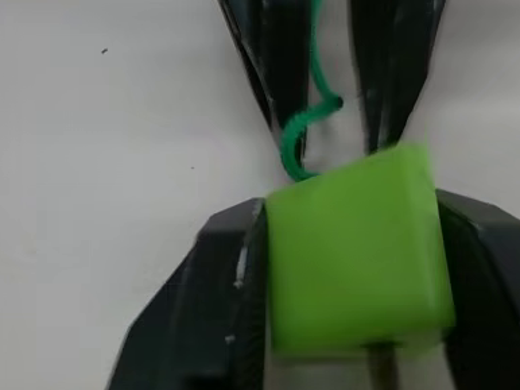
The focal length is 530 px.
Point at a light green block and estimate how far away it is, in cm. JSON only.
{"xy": [360, 253], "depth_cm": 8.0}
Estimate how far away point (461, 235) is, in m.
0.076
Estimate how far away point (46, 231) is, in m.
0.101
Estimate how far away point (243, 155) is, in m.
0.109
